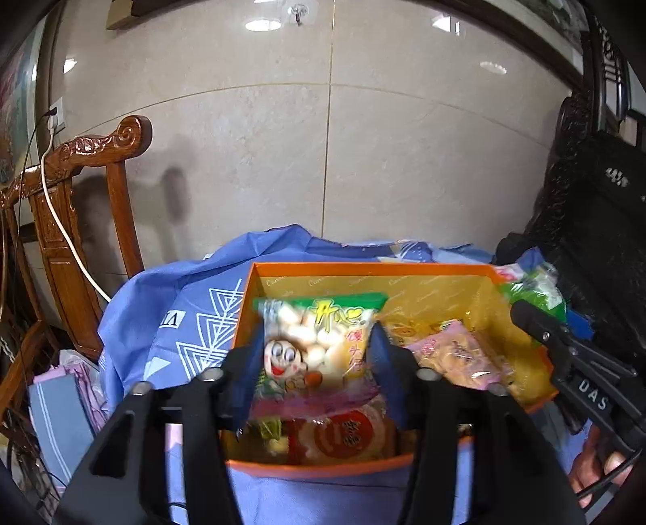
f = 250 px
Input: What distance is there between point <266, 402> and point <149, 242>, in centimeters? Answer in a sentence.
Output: As the crow flies, point <266, 402> to point <149, 242> is 53.8 cm.
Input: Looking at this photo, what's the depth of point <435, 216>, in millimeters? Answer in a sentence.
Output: Measured from the camera, point <435, 216> is 458 mm away.
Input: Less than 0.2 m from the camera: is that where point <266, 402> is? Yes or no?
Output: Yes
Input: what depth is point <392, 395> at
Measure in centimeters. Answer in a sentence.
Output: Looking through the camera, point <392, 395> is about 7.5 cm away.
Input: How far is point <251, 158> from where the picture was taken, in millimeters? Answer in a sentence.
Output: The depth of point <251, 158> is 387 mm.
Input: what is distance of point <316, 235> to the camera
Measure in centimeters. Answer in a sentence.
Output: From the viewpoint of this photo, point <316, 235> is 48.0 cm away.
